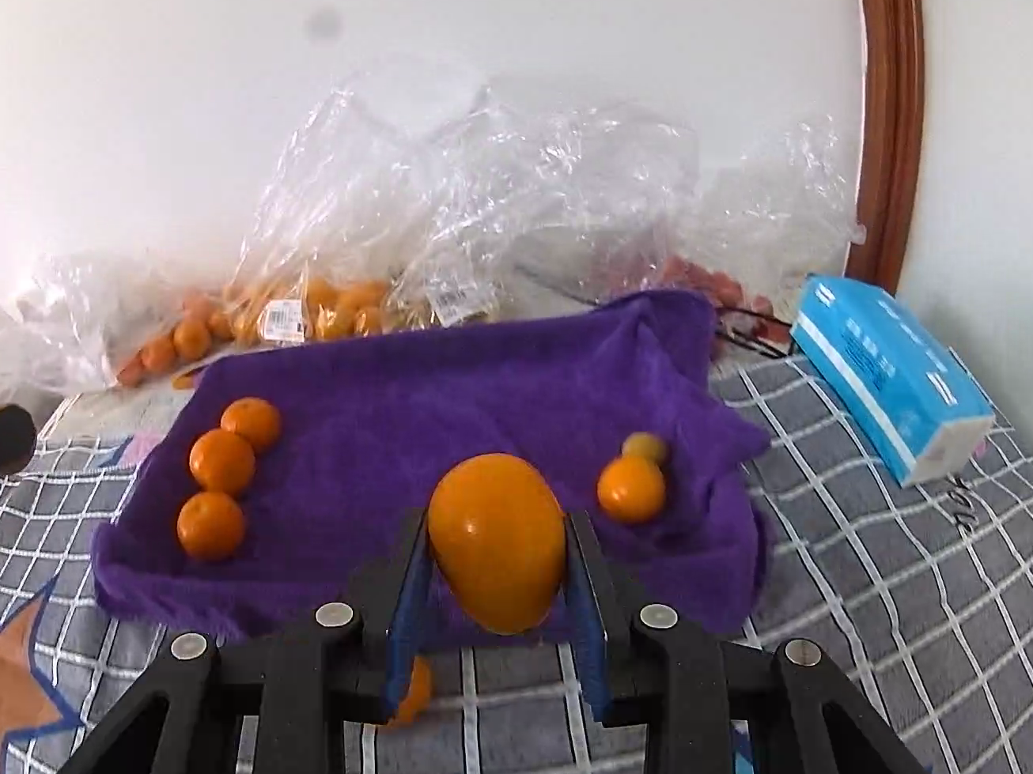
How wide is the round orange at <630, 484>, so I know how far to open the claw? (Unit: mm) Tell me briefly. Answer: Width-wise, the round orange at <630, 484> comes in at 34 millimeters.
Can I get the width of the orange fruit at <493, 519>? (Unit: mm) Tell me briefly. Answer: In reality, the orange fruit at <493, 519> is 30 millimeters wide.
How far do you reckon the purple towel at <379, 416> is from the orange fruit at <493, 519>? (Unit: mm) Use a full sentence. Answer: Measured in 3D, the distance from the purple towel at <379, 416> to the orange fruit at <493, 519> is 234 millimeters.
